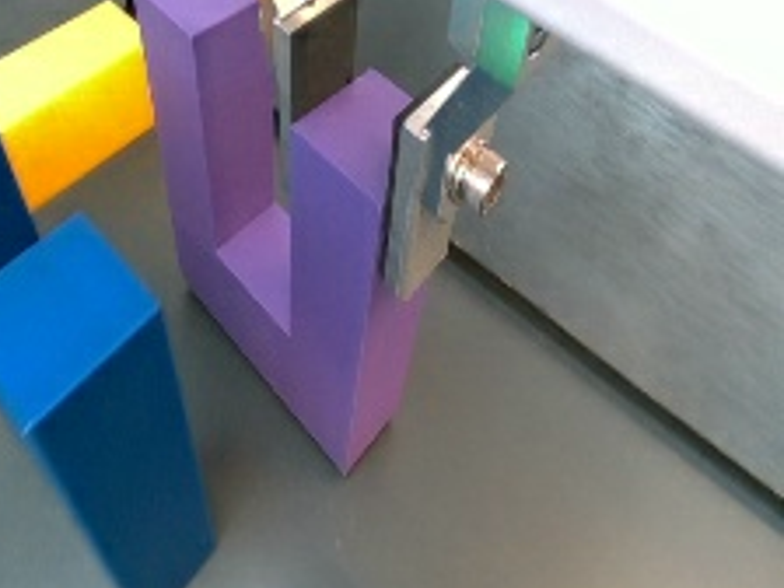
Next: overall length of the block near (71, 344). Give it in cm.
I'd say 10.0 centimeters.
